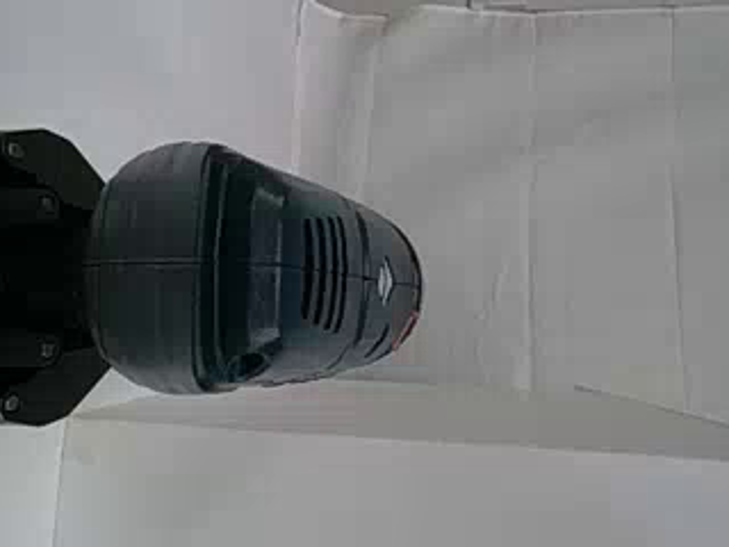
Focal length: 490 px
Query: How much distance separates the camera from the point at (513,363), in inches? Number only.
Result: 31.9
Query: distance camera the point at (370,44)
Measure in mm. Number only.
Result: 897
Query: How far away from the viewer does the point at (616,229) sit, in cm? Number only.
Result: 83.7
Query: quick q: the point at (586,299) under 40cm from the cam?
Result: nope
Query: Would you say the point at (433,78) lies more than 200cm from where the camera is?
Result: nope
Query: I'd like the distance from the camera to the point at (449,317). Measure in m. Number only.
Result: 0.824
